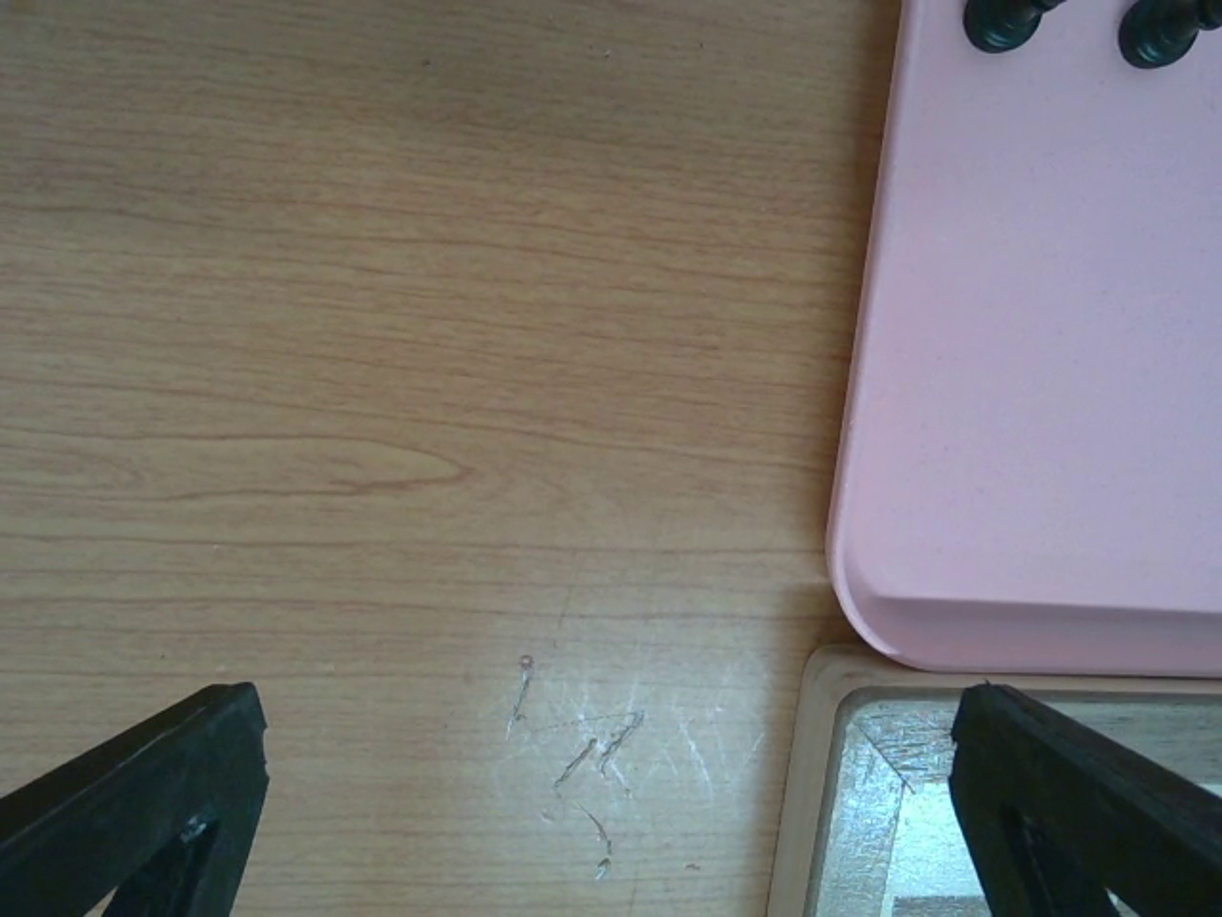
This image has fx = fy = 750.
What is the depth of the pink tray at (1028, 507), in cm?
17.6
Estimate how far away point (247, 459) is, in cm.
17.0
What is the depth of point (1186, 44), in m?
0.159
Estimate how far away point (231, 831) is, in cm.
8.7
